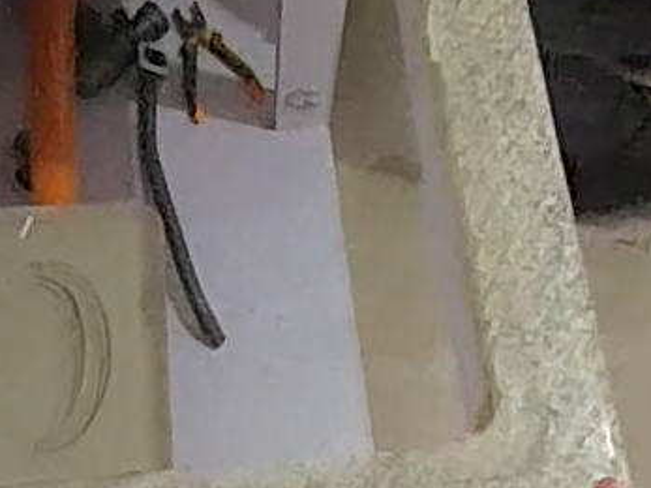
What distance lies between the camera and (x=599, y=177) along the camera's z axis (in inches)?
59.29

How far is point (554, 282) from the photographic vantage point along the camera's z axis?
64.6cm

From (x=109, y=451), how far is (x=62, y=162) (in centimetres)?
37.8

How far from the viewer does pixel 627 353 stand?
1792mm

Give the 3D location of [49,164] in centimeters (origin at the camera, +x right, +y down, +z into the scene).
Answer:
(-33.2, -9.6, 123.9)

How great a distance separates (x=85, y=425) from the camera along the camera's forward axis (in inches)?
41.13

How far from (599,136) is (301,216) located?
42.3 centimetres

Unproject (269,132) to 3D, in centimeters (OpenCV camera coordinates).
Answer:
(-7.8, -15.0, 142.5)

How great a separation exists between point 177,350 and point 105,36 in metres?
0.463

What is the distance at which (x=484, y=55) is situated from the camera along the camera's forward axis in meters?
0.698

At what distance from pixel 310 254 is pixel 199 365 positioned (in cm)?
21.2

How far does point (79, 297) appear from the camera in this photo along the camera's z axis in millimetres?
1088

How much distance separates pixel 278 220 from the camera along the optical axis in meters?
1.424

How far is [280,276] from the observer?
4.648ft

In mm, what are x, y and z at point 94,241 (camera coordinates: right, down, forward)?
(-248, -3, 1106)

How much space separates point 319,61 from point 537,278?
32.22 inches

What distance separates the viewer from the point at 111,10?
1492 millimetres

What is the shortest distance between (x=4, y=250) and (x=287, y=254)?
43.6cm
